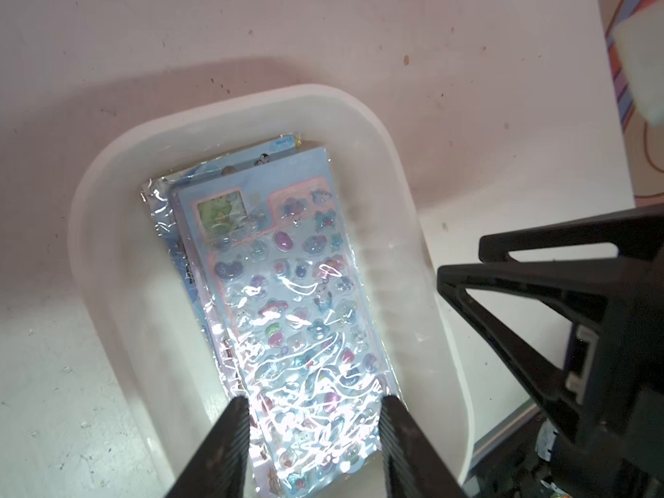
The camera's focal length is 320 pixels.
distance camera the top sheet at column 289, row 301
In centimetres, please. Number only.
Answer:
21.0
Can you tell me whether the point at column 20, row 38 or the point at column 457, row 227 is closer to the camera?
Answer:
point at column 20, row 38
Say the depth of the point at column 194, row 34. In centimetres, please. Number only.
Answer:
19.0
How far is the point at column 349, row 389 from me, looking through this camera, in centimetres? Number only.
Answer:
23.6
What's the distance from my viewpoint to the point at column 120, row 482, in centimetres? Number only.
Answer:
17.8
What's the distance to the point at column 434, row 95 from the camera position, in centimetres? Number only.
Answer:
27.7
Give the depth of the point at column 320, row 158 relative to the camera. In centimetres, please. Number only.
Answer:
21.3
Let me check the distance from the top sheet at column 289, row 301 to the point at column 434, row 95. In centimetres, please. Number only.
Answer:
20.6
